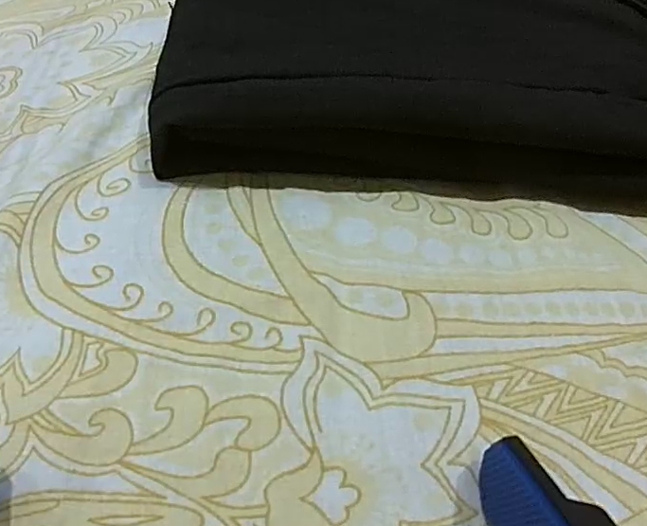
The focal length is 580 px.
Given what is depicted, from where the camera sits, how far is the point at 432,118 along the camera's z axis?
162mm

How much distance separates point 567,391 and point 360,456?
55 mm

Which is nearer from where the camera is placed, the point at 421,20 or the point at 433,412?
the point at 433,412

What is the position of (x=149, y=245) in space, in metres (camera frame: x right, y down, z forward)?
(-0.045, -0.005, 0.148)

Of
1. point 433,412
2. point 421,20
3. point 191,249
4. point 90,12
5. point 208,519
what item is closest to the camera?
point 208,519

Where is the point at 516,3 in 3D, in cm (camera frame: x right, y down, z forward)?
(8.8, -11.4, 23.1)

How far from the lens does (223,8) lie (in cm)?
20.2

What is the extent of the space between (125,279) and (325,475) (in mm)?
69

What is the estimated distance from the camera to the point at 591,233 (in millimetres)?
171

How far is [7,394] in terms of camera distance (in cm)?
11.4

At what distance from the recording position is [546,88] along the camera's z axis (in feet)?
0.567

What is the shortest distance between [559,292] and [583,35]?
0.436ft

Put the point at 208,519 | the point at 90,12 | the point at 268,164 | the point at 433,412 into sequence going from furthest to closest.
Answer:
1. the point at 90,12
2. the point at 268,164
3. the point at 433,412
4. the point at 208,519

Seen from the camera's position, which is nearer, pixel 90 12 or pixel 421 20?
pixel 421 20

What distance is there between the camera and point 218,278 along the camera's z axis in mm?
143

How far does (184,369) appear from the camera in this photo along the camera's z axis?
0.408ft

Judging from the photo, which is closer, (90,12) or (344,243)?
(344,243)

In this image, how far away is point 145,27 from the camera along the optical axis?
0.773ft

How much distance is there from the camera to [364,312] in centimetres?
14.1

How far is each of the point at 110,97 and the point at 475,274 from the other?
140mm

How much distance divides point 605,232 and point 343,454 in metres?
0.114

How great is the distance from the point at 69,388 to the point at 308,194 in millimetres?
86

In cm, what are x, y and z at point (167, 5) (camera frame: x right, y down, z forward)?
(-7.2, -12.5, 25.4)
